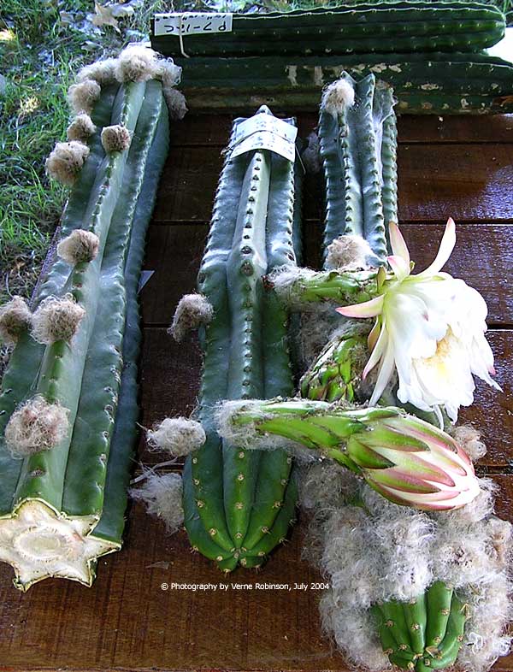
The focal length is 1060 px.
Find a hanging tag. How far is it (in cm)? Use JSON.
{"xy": [191, 23], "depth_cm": 121.2}
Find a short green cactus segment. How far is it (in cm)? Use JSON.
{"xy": [242, 360], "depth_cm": 87.5}
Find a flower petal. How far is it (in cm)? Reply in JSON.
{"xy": [383, 374], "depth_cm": 79.5}
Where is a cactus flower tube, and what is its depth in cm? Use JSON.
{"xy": [365, 448], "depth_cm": 73.5}
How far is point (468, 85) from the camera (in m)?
1.204
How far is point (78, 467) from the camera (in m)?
0.815
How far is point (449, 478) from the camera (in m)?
0.725
